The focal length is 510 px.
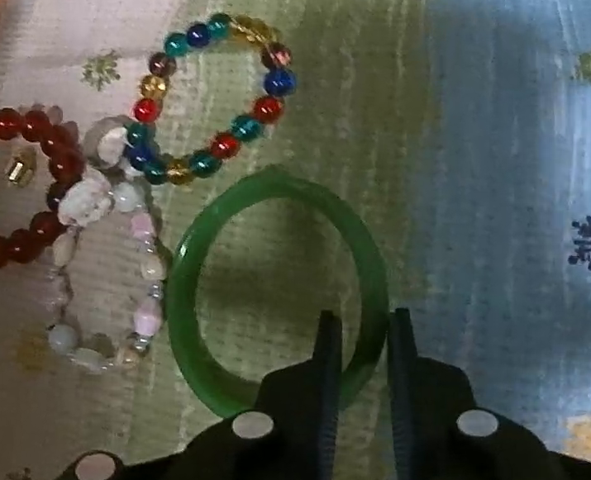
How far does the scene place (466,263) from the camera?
0.465ft

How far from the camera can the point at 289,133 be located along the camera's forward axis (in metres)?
0.167

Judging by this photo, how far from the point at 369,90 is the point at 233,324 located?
0.088m

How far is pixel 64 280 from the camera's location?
0.583 ft

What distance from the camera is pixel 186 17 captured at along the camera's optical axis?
0.193 metres

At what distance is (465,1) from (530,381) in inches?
5.15

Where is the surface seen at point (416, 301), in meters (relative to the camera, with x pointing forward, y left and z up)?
(0.143, -0.035, -0.018)

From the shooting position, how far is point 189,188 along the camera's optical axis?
17.2 cm

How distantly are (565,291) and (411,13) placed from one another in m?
0.109

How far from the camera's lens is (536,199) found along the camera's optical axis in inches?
5.47

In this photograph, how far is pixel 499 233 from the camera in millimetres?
141

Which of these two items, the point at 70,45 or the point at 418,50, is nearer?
the point at 418,50

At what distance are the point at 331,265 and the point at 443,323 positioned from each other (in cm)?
3.8

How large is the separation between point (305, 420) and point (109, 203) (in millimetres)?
125

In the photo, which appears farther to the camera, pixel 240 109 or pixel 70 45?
pixel 70 45

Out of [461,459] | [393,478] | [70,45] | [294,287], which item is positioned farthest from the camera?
[70,45]

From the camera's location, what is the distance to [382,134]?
0.158 metres

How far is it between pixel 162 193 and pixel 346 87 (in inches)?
2.90

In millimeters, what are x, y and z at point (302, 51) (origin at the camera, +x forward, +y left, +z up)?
(173, -1, 67)

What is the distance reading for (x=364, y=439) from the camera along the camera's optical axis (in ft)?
0.454

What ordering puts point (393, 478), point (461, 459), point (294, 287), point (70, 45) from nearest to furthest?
point (461, 459), point (393, 478), point (294, 287), point (70, 45)

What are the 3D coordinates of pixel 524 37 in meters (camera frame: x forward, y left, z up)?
(0.150, -0.077, 0.069)
